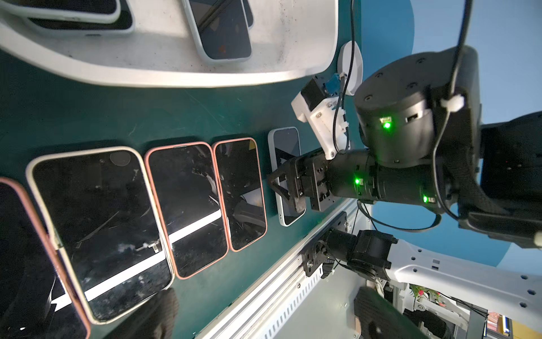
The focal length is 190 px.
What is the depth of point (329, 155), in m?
0.23
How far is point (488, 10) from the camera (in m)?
0.38
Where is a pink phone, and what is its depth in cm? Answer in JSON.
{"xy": [236, 152], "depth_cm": 26.5}
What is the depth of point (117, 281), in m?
0.18
